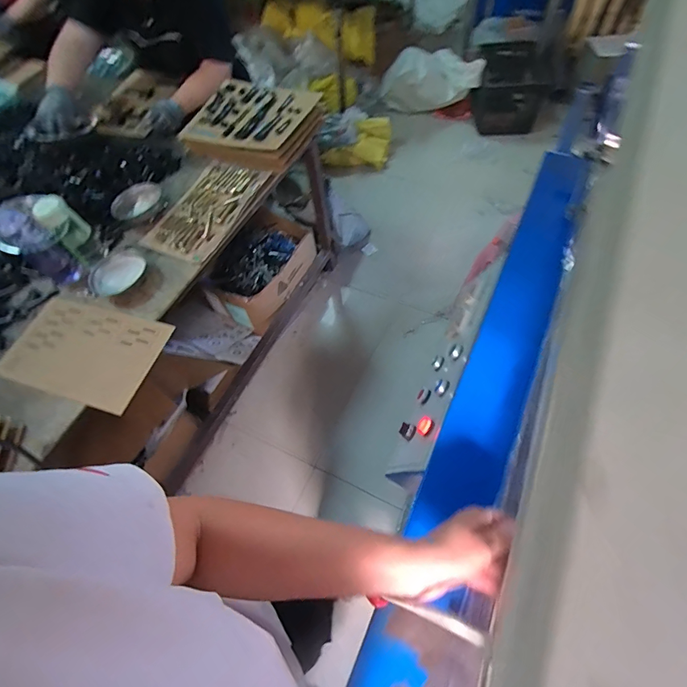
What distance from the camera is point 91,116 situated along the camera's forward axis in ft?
4.493

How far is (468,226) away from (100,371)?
74.57 inches

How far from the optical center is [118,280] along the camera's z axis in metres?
1.009

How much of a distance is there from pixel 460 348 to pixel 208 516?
1.605ft

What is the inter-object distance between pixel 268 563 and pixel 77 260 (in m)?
1.070

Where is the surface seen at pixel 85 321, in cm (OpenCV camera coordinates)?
(-66.1, -5.7, 99.4)

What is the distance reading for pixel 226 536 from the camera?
0.360m

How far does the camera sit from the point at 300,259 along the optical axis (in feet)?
5.686

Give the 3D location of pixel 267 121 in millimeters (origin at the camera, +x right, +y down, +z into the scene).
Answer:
(-259, -752, 1314)

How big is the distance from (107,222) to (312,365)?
3.136 feet

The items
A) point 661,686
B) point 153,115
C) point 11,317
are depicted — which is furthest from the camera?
point 153,115

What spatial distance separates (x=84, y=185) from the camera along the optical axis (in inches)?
48.50

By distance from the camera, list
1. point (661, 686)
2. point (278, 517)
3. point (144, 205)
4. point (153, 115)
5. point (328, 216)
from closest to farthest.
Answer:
point (661, 686) → point (278, 517) → point (144, 205) → point (153, 115) → point (328, 216)

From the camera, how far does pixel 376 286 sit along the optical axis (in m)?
1.992

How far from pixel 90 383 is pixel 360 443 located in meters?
1.001

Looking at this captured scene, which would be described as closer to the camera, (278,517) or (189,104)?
(278,517)

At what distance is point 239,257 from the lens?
1788 millimetres

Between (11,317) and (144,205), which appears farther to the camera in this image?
(144,205)

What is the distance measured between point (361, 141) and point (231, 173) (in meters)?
1.544

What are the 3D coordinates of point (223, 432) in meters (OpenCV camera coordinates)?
(-0.499, 0.371, 1.617)

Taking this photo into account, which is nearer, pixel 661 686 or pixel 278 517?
pixel 661 686

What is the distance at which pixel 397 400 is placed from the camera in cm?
164.8

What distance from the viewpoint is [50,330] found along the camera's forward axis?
0.997 meters
